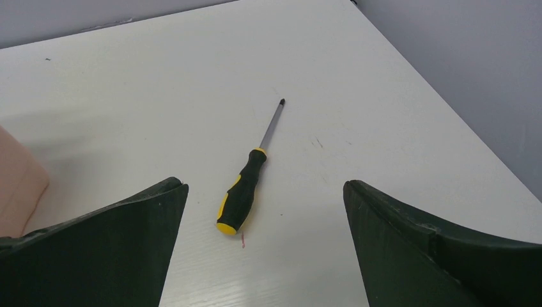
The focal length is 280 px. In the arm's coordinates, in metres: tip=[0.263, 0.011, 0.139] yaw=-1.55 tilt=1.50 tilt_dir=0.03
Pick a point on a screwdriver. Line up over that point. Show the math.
Screwdriver: at (248, 182)
Spot straight below the gripper: (276, 256)
Error right in the image ~ -0.029 m
Error up in the image ~ 0.071 m
Image right, in the arm's axes = (cos(yaw), sin(yaw)) = (cos(-1.55), sin(-1.55)) = (0.021, -1.000)
Image up, in the arm's axes = (-sin(yaw), cos(yaw)) = (1.000, 0.021)
Move = error right * image right + error up * image up = -0.029 * (0.021, -1.000) + 0.071 * (1.000, 0.021) = (0.070, 0.030) m
Goal = tip + move = (0.263, 0.011) + (0.070, 0.030) = (0.333, 0.041) m
Distance to move = sqrt(0.070**2 + 0.030**2) = 0.076 m
Lined up before the move (within 0.02 m)? 0.076 >= 0.02, so no
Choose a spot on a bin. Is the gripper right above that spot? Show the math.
Bin: at (19, 185)
Spot straight below the gripper: (276, 256)
Error right in the image ~ -0.271 m
Error up in the image ~ 0.068 m
Image right, in the arm's axes = (cos(yaw), sin(yaw)) = (cos(-1.55), sin(-1.55)) = (0.021, -1.000)
Image up, in the arm's axes = (-sin(yaw), cos(yaw)) = (1.000, 0.021)
Move = error right * image right + error up * image up = -0.271 * (0.021, -1.000) + 0.068 * (1.000, 0.021) = (0.062, 0.272) m
Goal = tip + move = (0.263, 0.011) + (0.062, 0.272) = (0.325, 0.283) m
Distance to move = sqrt(0.062**2 + 0.272**2) = 0.279 m
Lined up (within 0.02 m)? 0.279 >= 0.02, so no
